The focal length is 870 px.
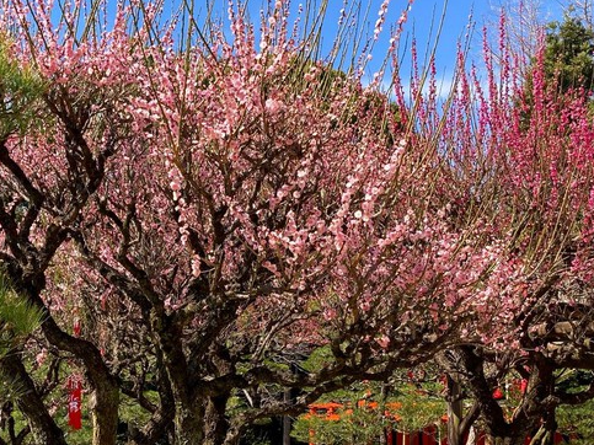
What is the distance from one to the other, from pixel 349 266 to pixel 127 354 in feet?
12.7

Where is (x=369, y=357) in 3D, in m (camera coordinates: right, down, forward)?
(0.48, 0.90, 6.00)

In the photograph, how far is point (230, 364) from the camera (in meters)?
7.09

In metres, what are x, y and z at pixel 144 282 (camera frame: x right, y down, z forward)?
(-0.99, 0.39, 5.60)

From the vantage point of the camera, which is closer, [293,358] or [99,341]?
[99,341]

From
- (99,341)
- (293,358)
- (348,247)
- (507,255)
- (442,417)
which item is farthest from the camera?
(442,417)

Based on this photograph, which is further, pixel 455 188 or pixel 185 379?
pixel 455 188

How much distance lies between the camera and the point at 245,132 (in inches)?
208

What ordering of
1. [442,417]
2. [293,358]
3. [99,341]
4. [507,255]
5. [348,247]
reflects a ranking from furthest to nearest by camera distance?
[442,417]
[293,358]
[99,341]
[507,255]
[348,247]

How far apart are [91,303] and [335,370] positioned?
2756 mm

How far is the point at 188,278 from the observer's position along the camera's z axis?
644 cm

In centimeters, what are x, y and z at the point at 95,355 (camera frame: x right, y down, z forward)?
(-138, 92, 594)

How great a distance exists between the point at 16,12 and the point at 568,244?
538 centimetres

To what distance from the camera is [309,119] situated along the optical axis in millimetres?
5605

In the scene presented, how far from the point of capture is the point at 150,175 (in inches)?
248

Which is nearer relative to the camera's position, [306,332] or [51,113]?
[51,113]

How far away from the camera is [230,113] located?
5.10 metres

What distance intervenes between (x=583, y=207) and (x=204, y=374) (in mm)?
3987

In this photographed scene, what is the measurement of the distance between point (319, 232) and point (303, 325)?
298 cm

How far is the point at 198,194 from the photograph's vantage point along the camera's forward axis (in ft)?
17.2

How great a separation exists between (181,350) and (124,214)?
1.06 m

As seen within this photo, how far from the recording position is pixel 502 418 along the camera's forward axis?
372 inches

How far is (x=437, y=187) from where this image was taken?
8012 mm
